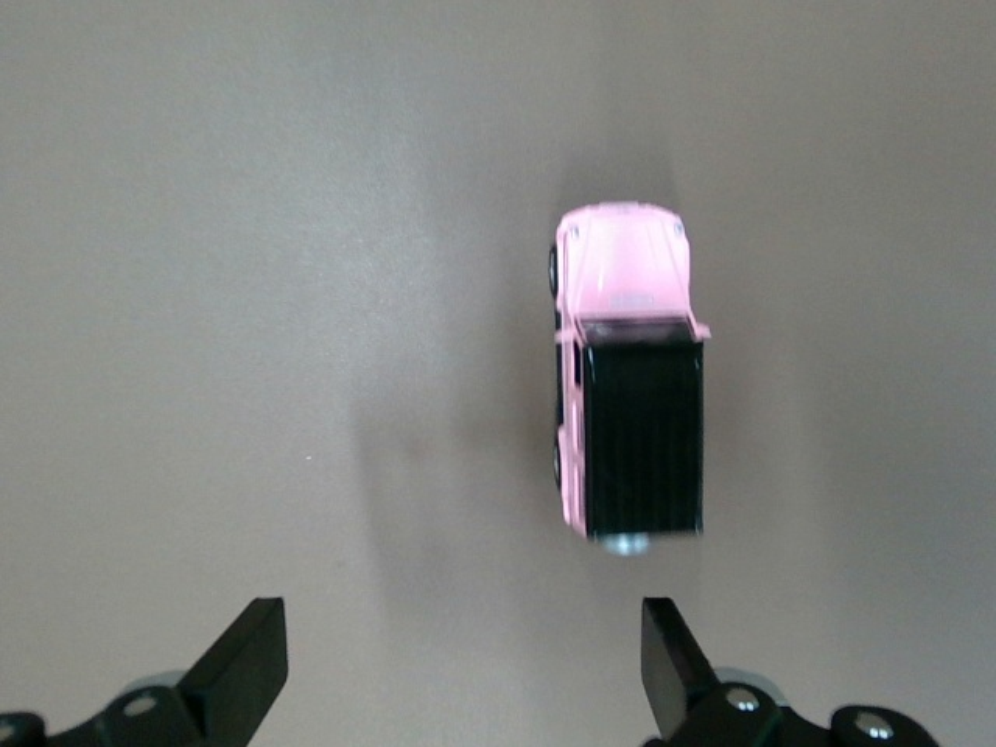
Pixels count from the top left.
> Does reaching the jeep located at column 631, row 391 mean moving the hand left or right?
right
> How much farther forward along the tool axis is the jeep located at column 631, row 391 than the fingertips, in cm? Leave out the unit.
1.8
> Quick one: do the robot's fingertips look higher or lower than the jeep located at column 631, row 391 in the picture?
lower
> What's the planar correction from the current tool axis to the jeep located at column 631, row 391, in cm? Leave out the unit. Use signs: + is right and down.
[4.8, -5.8]
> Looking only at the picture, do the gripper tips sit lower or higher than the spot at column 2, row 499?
lower
